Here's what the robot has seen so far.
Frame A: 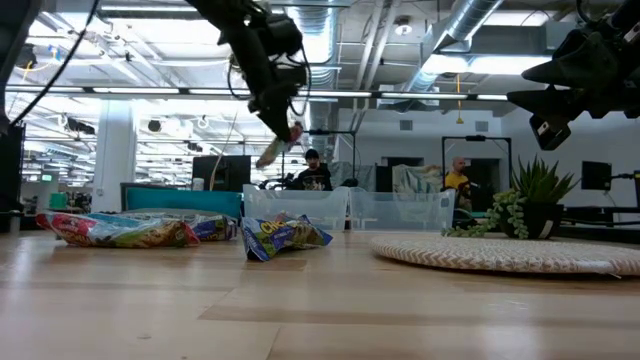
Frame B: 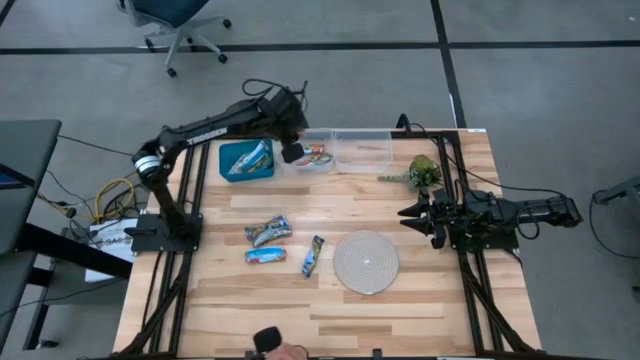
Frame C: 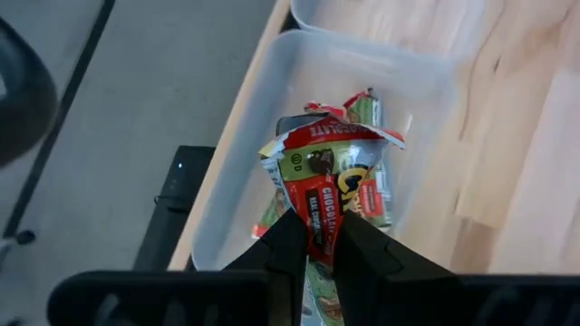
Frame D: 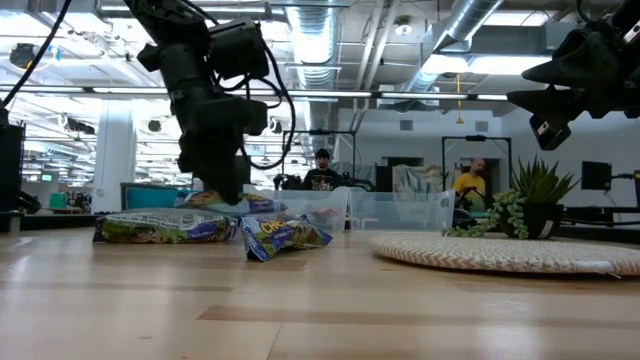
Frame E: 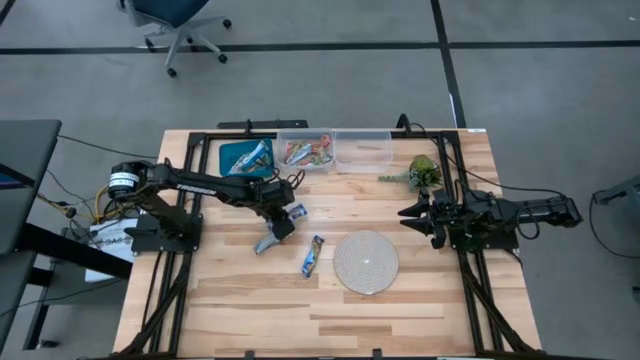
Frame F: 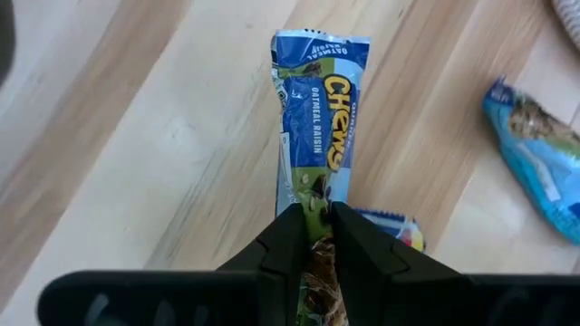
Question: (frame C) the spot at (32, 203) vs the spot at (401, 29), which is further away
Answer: the spot at (32, 203)

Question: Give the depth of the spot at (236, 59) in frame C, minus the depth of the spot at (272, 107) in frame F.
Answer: 1.12 meters

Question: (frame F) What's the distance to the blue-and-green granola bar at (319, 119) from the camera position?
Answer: 0.10 meters

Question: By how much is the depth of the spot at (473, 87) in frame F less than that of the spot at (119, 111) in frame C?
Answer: 1.22 meters

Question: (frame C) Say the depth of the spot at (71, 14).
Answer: 1.54 meters

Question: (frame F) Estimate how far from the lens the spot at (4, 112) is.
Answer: 0.13 meters

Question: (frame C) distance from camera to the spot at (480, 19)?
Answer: 0.27 meters

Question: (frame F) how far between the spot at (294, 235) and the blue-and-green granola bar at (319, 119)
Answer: 0.04 meters

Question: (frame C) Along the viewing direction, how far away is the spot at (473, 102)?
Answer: 0.26 meters

